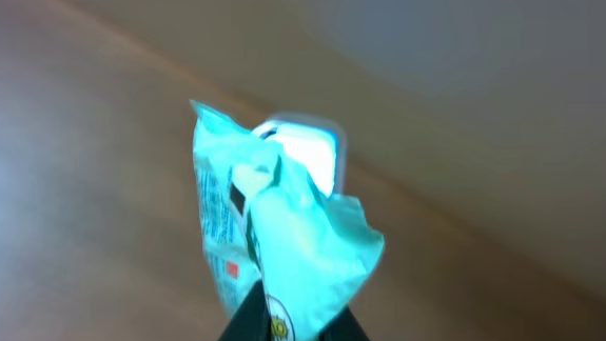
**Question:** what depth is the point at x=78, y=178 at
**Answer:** Close to 321 millimeters.

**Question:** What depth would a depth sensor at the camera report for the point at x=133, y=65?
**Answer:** It's 394 millimeters away.

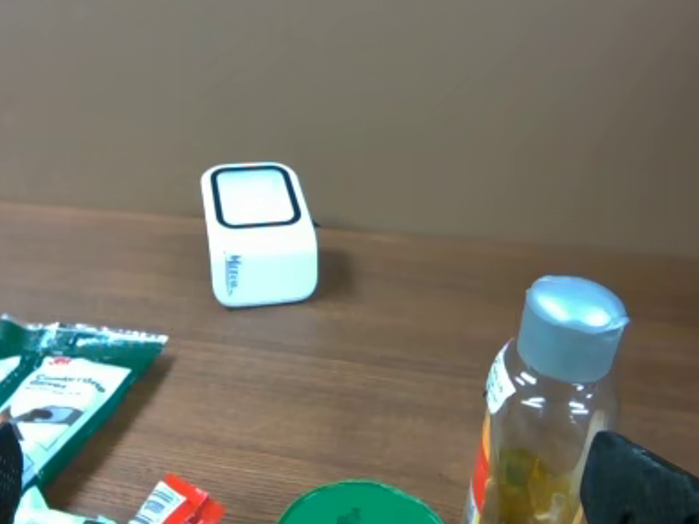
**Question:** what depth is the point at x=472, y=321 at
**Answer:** Close to 484 millimeters.

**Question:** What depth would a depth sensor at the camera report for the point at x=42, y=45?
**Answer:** It's 570 millimeters away.

